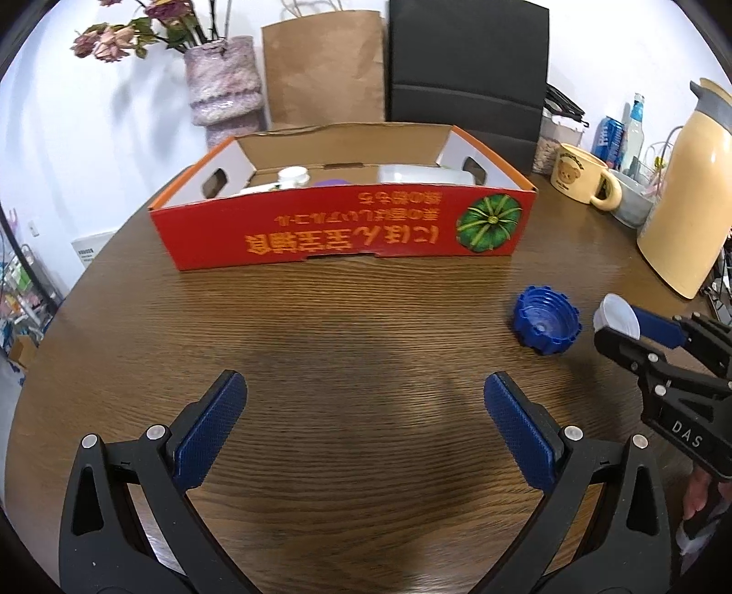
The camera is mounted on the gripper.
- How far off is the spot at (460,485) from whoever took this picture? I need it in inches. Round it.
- About 4 in.
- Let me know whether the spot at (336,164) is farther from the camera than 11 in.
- Yes.
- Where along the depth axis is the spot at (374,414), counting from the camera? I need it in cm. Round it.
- About 14 cm.
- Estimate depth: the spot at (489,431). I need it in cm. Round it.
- About 13 cm.
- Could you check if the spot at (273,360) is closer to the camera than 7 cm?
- No.
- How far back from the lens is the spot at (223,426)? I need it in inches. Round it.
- About 3 in.
